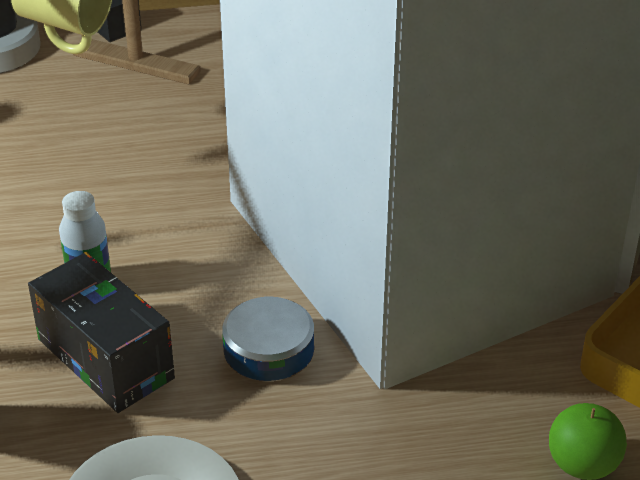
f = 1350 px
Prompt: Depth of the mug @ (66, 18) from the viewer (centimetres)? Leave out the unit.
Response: 135

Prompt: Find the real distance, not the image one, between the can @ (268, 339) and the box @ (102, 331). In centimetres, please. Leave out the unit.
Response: 15

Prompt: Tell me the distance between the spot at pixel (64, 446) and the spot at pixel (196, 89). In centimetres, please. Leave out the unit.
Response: 56

